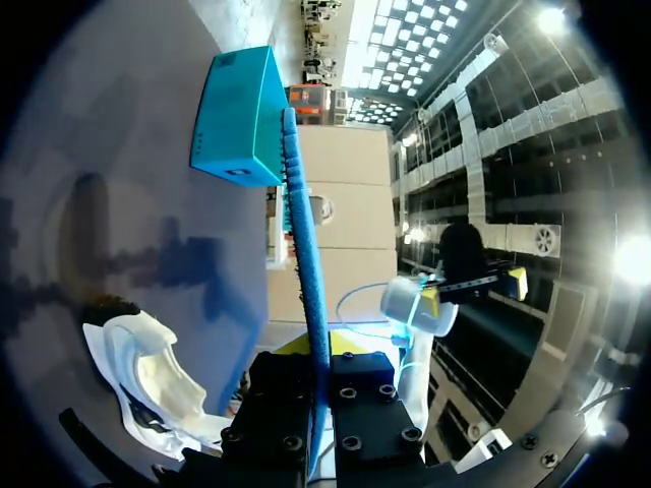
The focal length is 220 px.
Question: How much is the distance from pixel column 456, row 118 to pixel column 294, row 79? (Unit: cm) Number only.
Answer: 441

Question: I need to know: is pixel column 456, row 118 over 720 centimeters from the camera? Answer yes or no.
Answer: no

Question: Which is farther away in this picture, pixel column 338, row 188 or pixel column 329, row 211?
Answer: pixel column 338, row 188

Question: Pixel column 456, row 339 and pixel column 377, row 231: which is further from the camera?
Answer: pixel column 456, row 339

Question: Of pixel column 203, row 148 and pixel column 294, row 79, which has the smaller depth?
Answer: pixel column 203, row 148

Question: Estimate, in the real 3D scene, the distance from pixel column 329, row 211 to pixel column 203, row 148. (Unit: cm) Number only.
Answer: 171

